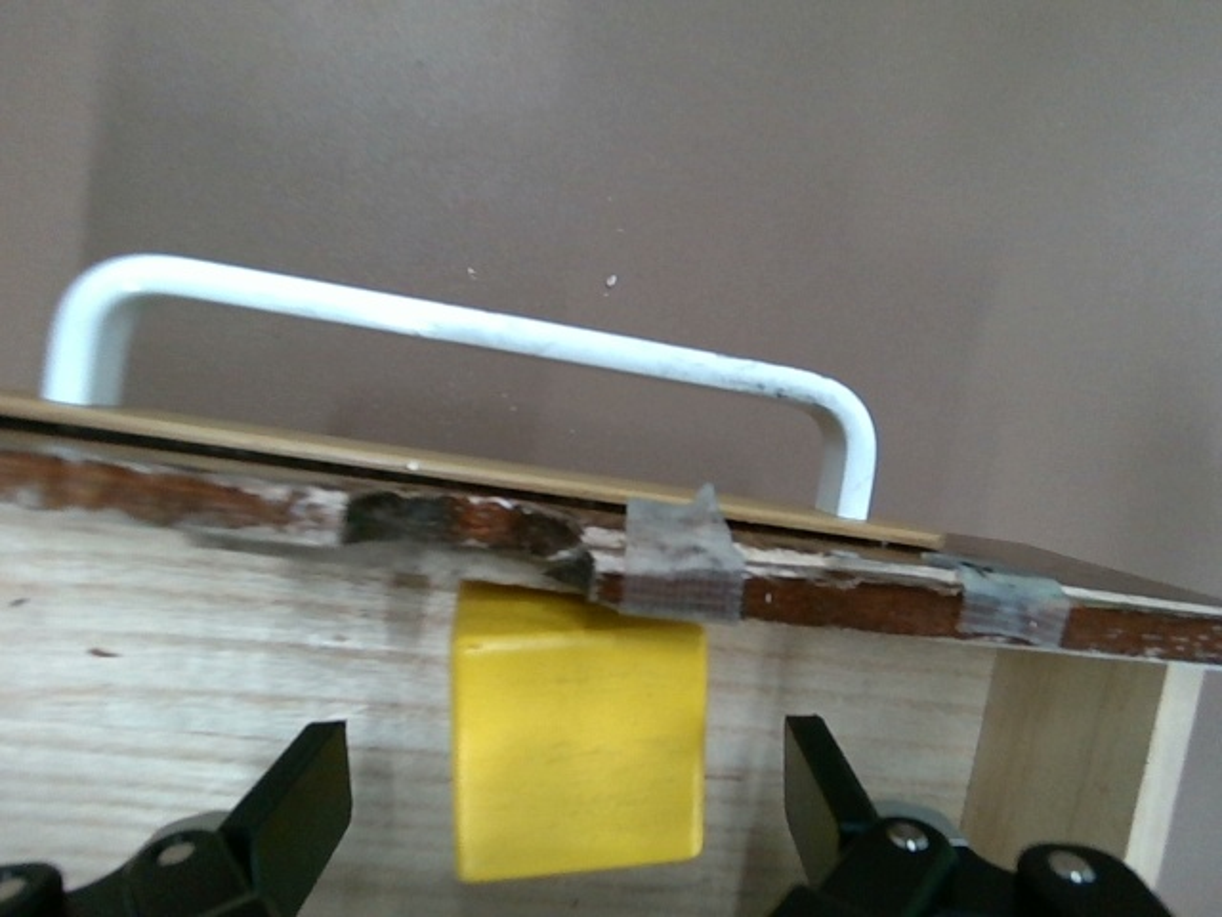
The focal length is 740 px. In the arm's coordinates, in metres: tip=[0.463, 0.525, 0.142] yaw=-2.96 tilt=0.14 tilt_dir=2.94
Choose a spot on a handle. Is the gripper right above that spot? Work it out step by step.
Handle: pixel (100, 306)
Spot straight below the gripper: (567, 730)
Offset right in the picture ≈ -0.085 m
Offset up in the picture ≈ 0.093 m
Picture right, in the arm's axes = (cos(yaw), sin(yaw)) = (cos(-2.96), sin(-2.96)) = (-0.984, -0.181)
Picture up, in the arm's axes = (-sin(yaw), cos(yaw)) = (0.181, -0.984)
Move = offset right × picture right + offset up × picture up = -0.085 × (-0.984, -0.181) + 0.093 × (0.181, -0.984) = (0.100, -0.076) m
Target = tip + move = (0.463, 0.525) + (0.100, -0.076) = (0.563, 0.449) m
Distance to move = √(0.100² + (-0.076)²) = 0.126 m
Lined up (within 0.02 m)? 0.126 ≥ 0.02, so no
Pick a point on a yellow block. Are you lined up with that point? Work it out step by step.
Yellow block: pixel (579, 698)
Spot straight below the gripper: (567, 730)
Offset right in the picture ≈ 0.002 m
Offset up in the picture ≈ 0.020 m
Picture right, in the arm's axes = (cos(yaw), sin(yaw)) = (cos(-2.96), sin(-2.96)) = (-0.984, -0.181)
Picture up, in the arm's axes = (-sin(yaw), cos(yaw)) = (0.181, -0.984)
Move = offset right × picture right + offset up × picture up = 0.002 × (-0.984, -0.181) + 0.020 × (0.181, -0.984) = (0.002, -0.020) m
Target = tip + move = (0.463, 0.525) + (0.002, -0.020) = (0.465, 0.505) m
Distance to move = √(0.002² + (-0.020)²) = 0.02010 m
Lined up (within 0.02 m)? 0.02010 ≥ 0.02, so no
